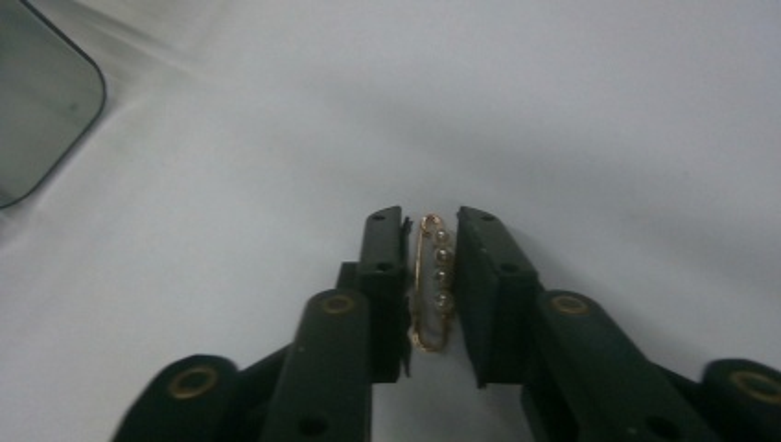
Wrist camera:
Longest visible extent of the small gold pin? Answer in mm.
34

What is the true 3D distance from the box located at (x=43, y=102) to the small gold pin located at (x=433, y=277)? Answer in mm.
161

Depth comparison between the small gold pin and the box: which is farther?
box

